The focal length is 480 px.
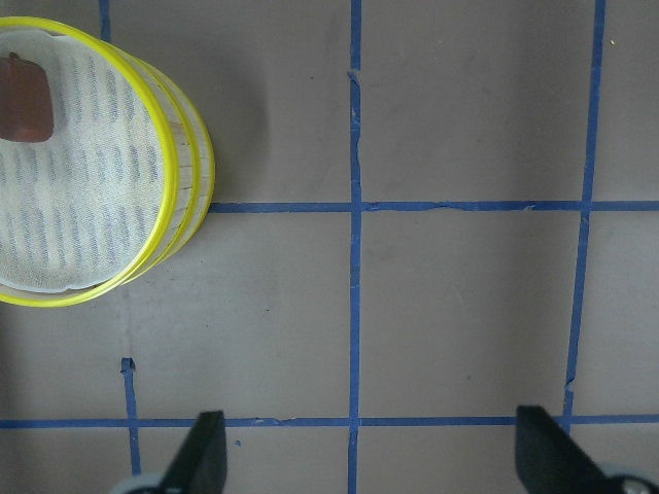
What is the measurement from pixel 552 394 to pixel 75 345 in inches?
20.51

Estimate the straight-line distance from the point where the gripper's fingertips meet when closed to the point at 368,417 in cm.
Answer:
39.2

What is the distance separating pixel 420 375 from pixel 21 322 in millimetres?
433

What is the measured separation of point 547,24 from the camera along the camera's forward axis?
46.0 cm

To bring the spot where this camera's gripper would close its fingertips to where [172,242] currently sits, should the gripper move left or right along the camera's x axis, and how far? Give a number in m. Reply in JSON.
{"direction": "left", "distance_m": 0.151}

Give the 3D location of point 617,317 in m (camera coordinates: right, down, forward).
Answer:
(0.305, 0.075, 0.510)

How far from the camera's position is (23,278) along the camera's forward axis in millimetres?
403

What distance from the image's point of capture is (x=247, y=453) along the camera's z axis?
0.536 m

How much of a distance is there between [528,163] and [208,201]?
323 millimetres

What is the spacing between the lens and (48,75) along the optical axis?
38.1 cm

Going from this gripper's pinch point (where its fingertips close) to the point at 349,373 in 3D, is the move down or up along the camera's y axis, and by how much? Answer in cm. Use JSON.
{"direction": "down", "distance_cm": 7.9}

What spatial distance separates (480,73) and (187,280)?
362 millimetres

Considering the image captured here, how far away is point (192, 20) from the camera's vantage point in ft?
1.510

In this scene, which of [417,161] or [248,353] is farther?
[248,353]

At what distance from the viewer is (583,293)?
50.6 centimetres

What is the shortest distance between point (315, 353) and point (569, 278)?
28.0 cm

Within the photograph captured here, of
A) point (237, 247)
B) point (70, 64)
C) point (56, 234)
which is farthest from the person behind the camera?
point (237, 247)

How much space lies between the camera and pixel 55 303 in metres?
0.375

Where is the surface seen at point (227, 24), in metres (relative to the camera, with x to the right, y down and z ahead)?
(-0.101, -0.215, 0.461)

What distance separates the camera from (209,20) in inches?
18.12

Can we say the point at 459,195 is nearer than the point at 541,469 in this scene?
No

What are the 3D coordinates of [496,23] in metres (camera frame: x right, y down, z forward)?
(0.159, -0.216, 0.461)

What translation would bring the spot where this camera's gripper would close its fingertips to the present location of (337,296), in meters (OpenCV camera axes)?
(-0.006, -0.005, 0.346)

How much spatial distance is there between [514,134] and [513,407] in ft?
0.963

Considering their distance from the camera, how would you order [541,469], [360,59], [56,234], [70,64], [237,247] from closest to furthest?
[541,469], [70,64], [56,234], [360,59], [237,247]

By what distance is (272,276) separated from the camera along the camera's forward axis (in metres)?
0.503

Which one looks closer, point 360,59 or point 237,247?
point 360,59
